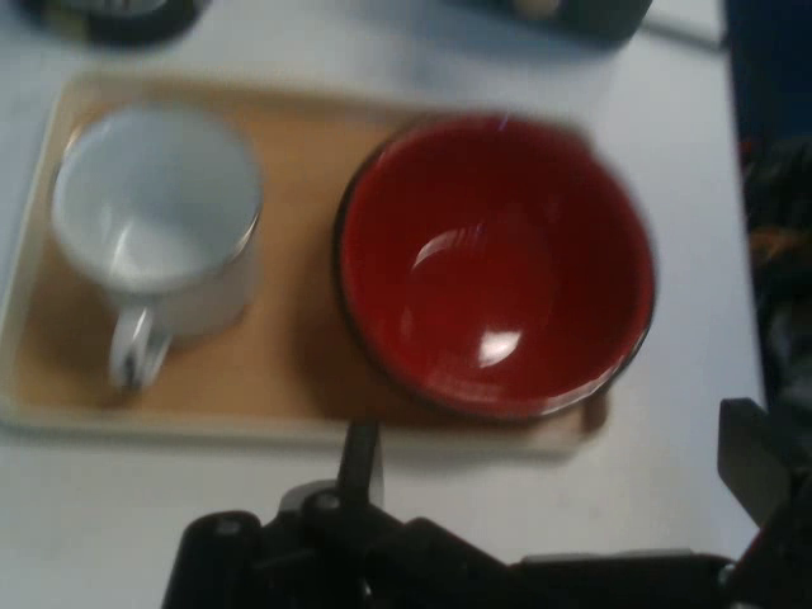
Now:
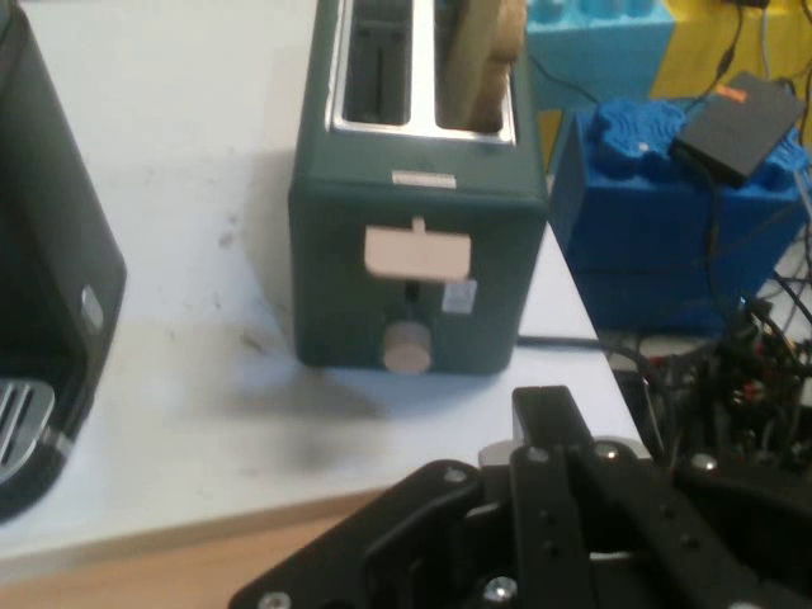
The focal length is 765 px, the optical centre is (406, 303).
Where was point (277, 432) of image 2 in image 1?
[390, 56]
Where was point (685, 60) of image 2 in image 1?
out of view
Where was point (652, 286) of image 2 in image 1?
[767, 85]
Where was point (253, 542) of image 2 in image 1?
[353, 140]
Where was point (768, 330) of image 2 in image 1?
out of view
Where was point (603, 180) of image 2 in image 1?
out of view
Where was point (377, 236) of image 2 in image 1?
out of view
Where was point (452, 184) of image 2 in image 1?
out of view
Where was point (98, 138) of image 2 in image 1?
out of view
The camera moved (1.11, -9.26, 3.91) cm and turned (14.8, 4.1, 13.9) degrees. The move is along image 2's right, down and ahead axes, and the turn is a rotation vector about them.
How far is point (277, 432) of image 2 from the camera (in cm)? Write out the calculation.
In image 1: (390, 56)
Lens distortion: small
With the camera's turn undone = (390, 56) rotated by (-14.8, -4.1, -13.9) degrees = (304, 276)
Disparity in y = 276 - 432 = -156 px
Pixels from centre = 276 - 303 = -27 px
Depth = (focal length * move down - pixels from centre * move ahead) / disparity = (765 * (-9.26) - (-27) * 3.91) / (-156) = (-7083.9 - (-105.57)) / (-156) = -6978.33 / (-156) = 44.7 cm
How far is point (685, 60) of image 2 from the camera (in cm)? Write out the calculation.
In image 1: out of view, so can't triangulate
Depth ≈ 127.7 cm
